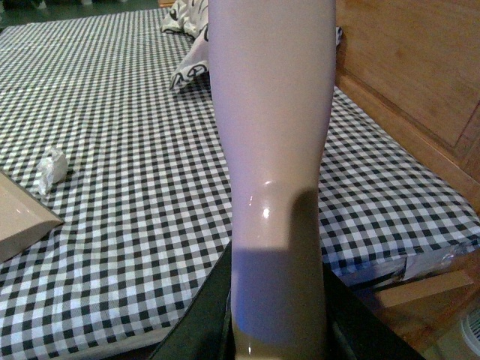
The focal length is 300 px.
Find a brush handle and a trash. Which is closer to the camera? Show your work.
Brush handle: at (273, 128), depth ≈ 8.1 cm
Trash: at (50, 170), depth ≈ 48.9 cm
Depths: 8.1 < 48.9
Closer to the camera: brush handle
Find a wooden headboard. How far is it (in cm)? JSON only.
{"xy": [420, 67], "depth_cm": 51.8}
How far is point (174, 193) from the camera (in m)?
0.483
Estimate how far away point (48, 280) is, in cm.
37.8
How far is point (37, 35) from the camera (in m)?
1.169
